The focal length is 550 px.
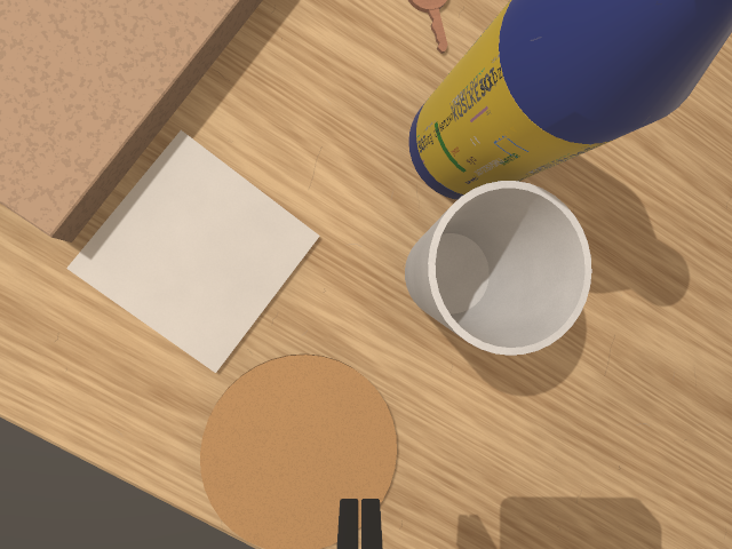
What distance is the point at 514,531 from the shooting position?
0.297 meters

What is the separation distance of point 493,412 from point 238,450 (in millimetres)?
136

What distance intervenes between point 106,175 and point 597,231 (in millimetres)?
258

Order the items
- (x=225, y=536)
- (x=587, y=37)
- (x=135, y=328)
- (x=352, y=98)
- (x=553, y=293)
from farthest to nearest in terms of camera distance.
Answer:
1. (x=225, y=536)
2. (x=352, y=98)
3. (x=135, y=328)
4. (x=553, y=293)
5. (x=587, y=37)

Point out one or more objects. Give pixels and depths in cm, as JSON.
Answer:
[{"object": "bottle", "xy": [561, 85], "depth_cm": 15.9}, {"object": "coaster", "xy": [296, 451], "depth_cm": 27.4}, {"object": "tile", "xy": [195, 252], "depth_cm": 26.8}, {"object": "cup", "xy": [503, 268], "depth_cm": 28.1}, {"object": "key", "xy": [435, 17], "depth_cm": 29.5}]

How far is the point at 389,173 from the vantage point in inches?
11.44

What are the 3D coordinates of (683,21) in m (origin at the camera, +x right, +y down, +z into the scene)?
(0.077, -0.062, 0.132)

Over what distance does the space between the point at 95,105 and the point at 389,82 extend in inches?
5.68

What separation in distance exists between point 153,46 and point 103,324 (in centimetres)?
13.1

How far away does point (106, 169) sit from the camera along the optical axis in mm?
242

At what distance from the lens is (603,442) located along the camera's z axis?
308 mm

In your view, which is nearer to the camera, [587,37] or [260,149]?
[587,37]

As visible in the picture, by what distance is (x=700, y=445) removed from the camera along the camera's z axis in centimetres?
31.9

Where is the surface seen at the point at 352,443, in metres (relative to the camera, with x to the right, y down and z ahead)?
(-0.007, 0.086, 0.279)

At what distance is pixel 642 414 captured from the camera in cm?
31.3

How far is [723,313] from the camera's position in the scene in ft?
1.065

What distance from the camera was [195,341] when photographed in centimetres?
26.7
